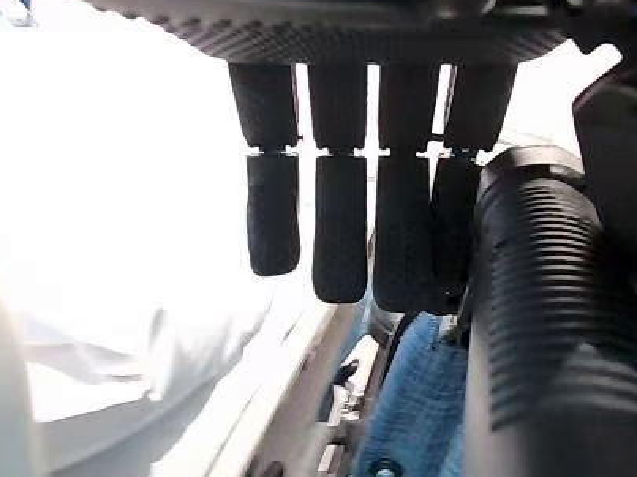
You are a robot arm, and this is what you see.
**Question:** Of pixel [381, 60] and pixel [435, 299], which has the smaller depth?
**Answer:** pixel [381, 60]

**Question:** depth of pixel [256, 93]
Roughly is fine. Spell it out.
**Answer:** eleven centimetres

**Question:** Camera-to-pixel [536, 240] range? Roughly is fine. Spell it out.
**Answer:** seven centimetres

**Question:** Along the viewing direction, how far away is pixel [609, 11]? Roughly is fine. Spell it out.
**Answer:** five centimetres

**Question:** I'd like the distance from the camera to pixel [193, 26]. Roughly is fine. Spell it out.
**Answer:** seven centimetres

